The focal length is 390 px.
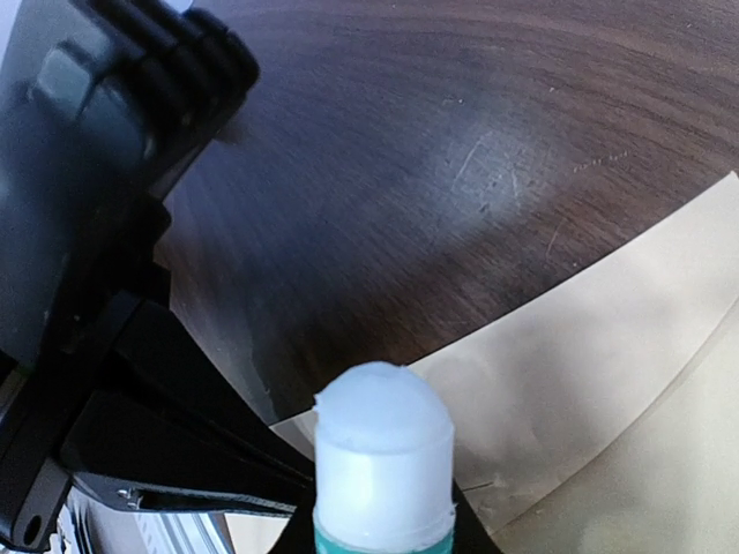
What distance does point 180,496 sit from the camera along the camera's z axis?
0.321 ft

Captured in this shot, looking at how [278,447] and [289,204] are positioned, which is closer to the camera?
[278,447]

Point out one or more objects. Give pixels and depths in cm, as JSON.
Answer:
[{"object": "glue stick", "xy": [383, 462], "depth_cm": 4.7}]

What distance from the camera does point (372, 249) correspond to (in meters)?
0.12

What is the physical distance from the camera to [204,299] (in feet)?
0.62

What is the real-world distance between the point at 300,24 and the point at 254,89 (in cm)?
4.5

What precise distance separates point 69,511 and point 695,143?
2.158 ft

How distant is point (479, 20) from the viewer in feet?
0.36

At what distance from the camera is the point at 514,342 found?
8.9 cm

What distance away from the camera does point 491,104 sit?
103 millimetres

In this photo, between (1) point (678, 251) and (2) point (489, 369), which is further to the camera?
(2) point (489, 369)

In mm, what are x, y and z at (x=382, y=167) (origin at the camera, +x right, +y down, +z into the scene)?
(3, -35, 125)

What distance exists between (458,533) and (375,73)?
14.6 cm

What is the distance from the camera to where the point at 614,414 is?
0.07 m

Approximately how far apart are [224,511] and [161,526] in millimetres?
166

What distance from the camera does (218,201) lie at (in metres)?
0.20

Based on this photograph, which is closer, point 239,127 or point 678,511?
point 678,511

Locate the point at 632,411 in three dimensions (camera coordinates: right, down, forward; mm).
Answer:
(56, 30, 69)
